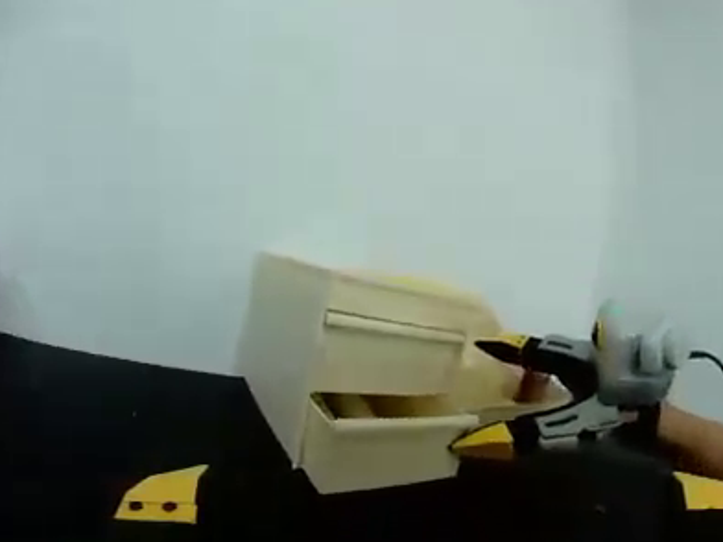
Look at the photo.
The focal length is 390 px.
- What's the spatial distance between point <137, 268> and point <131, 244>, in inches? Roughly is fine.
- The segment joining point <137, 268> and point <131, 244> has a length of 1 inch.
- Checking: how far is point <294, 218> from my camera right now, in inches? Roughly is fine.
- Point <294, 218> lies at roughly 18 inches from the camera.
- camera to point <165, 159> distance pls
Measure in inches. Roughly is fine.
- The distance from the camera to point <165, 159> is 15 inches.
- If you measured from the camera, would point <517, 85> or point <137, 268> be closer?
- Checking point <517, 85> against point <137, 268>, the one with less depth is point <137, 268>.
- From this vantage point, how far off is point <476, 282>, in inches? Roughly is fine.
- Point <476, 282> lies at roughly 24 inches from the camera.
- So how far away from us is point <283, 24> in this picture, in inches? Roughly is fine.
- The distance from the camera to point <283, 24> is 16 inches.
